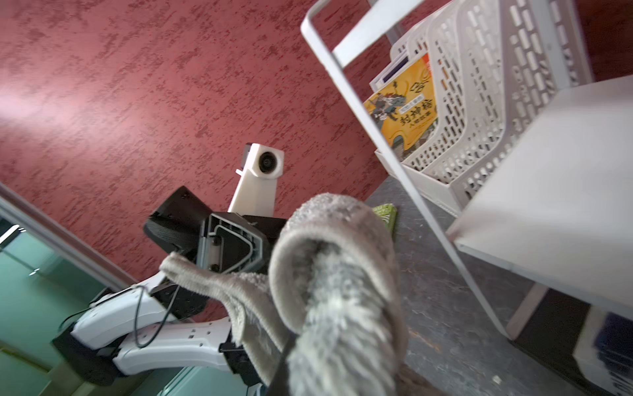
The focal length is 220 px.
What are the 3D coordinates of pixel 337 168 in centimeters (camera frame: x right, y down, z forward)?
(8.0, -7.5, 71.4)

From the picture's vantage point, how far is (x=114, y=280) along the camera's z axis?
0.577 meters

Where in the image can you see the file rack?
(496, 102)

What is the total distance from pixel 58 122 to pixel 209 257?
2.059ft

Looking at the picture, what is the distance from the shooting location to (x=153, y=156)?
0.572 meters

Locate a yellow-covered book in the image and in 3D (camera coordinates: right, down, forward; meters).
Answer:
(404, 113), at (0.215, -0.176, 0.521)

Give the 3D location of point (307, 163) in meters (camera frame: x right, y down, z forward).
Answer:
(-0.017, -0.086, 0.684)

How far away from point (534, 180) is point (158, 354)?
1.734 feet

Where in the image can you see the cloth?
(335, 274)

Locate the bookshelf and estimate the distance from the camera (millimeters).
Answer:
(564, 178), 165 millimeters

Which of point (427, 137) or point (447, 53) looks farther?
point (427, 137)

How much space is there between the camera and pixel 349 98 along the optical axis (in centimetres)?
14.9

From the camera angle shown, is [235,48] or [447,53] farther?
[235,48]

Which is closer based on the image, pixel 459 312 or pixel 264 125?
pixel 459 312

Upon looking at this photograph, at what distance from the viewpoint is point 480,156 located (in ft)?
1.458

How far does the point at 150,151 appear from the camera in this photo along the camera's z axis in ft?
1.865

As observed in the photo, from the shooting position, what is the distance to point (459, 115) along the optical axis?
49.7 cm

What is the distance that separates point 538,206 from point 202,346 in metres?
0.449

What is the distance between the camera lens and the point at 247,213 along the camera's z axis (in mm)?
250

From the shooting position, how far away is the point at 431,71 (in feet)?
1.543

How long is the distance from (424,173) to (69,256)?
0.846m
